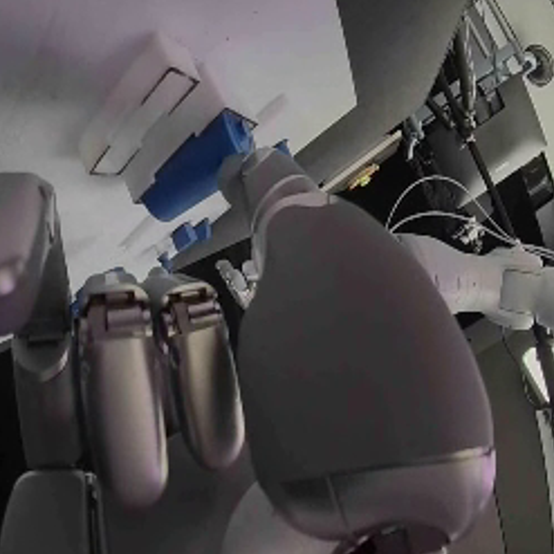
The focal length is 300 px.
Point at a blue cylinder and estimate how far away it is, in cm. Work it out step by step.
Pixel: (191, 171)
Edges: (153, 213), (245, 121)
Apparent size = √((245 − 153)² + (213 − 121)²) = 130 px
Physical size ≈ 6.1 cm
Depth = focal length × physical size ÷ apparent size = 300 × 6.1 ÷ 130 = 14.1 cm
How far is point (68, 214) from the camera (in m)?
0.156
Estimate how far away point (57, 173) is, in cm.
12.2
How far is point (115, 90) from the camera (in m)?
0.105
